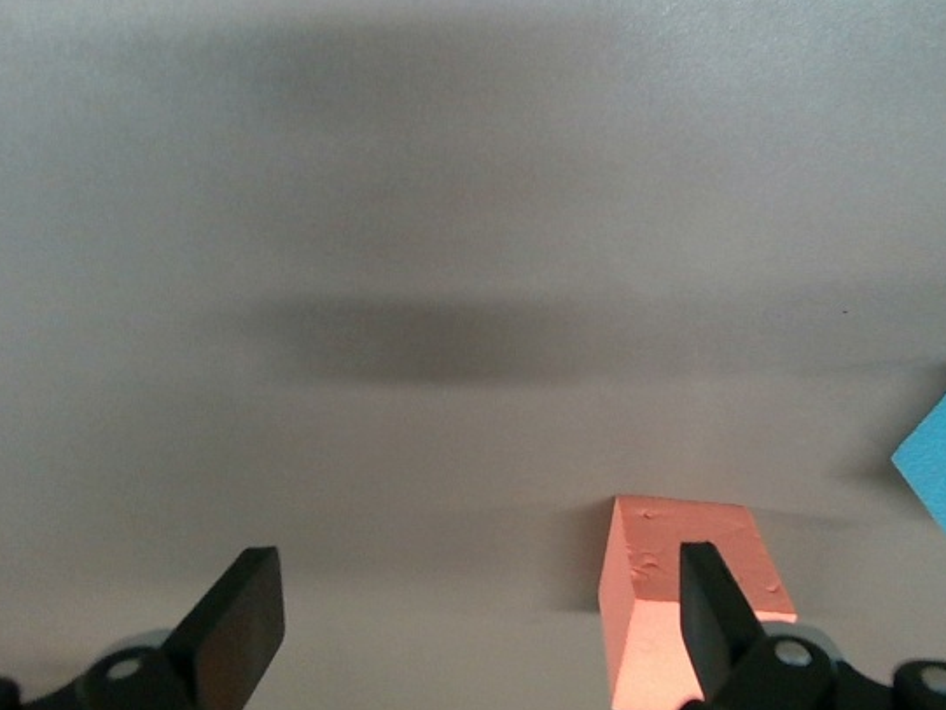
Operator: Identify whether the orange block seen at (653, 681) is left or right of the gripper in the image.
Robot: Right, judging by the image.
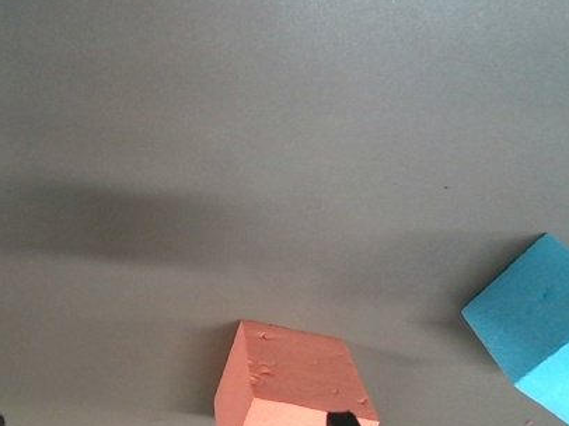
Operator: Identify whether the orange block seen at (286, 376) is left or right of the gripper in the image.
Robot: Right, judging by the image.
